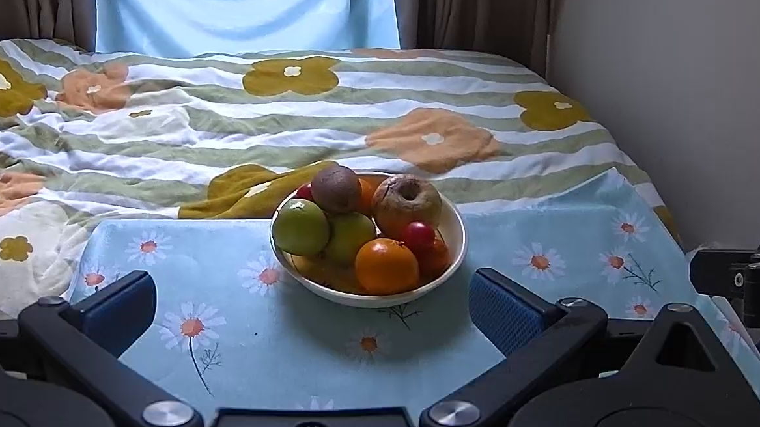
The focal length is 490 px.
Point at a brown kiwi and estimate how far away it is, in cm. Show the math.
Pixel: (336, 189)
Edge pixels: (311, 195), (360, 183)
Size in pixels = sqrt((360 - 311)**2 + (195 - 183)**2) = 50 px
Physical size ~ 4.9 cm
Distance from the camera = focal length * physical size / size in pixels = 490 * 4.9 / 50 = 48.0 cm
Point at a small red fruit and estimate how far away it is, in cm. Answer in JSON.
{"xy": [419, 235], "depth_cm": 43.7}
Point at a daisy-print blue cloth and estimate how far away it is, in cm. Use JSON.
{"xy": [215, 299], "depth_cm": 44.9}
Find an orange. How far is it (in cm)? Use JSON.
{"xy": [386, 267], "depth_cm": 41.2}
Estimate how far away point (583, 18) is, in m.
1.287
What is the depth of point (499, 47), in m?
1.612
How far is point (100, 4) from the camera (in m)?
1.648
